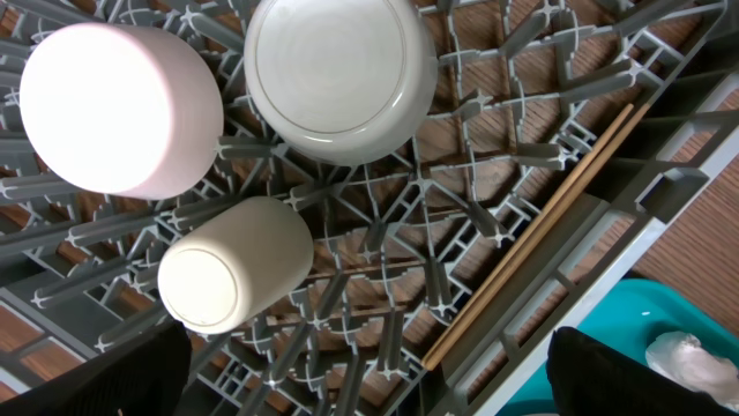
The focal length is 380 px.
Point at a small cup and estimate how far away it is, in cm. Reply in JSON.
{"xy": [239, 261], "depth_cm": 20.2}
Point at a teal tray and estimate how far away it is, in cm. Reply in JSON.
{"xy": [642, 311], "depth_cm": 29.3}
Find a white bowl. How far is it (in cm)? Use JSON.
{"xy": [340, 53], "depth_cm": 19.8}
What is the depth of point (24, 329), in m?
0.289
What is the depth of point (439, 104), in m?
0.280
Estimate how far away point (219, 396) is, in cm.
34.3
